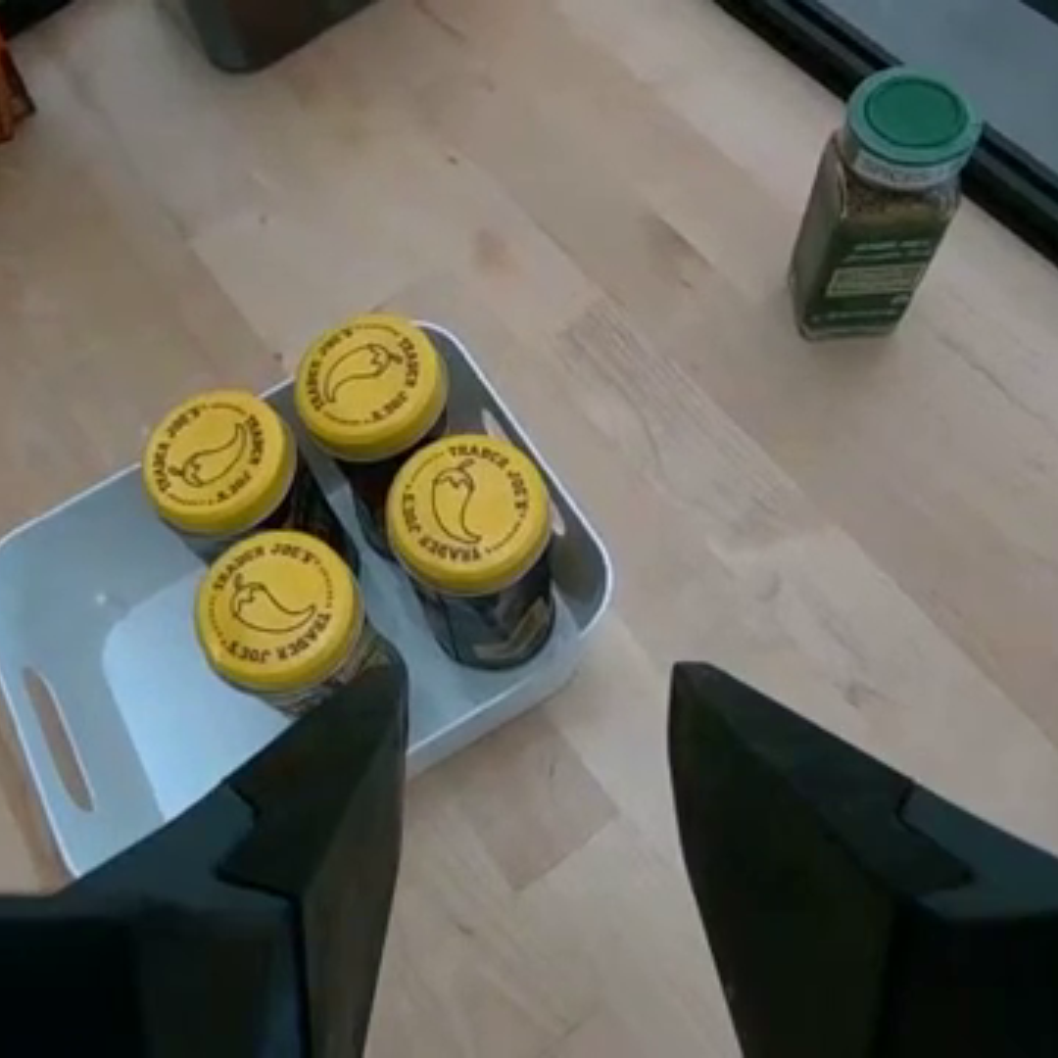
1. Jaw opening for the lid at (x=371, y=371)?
1.9 in wide.
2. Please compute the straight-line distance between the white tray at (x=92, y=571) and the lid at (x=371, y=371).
Around 5.9 in, point to point.
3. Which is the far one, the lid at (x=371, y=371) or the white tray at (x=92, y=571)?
The farther one is the white tray.
